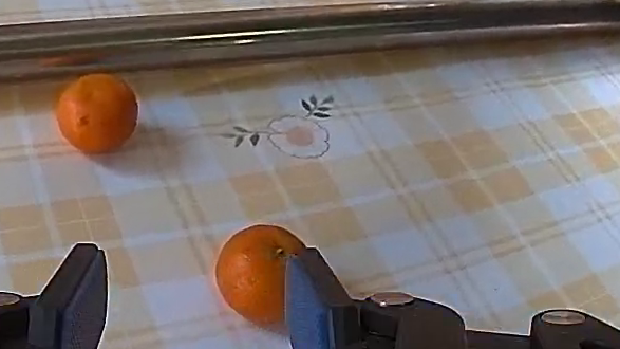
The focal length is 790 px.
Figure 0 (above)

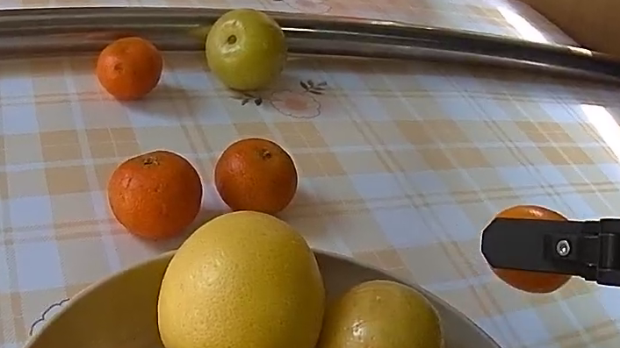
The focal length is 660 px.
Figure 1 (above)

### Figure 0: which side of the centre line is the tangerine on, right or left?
Left

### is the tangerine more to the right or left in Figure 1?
Left

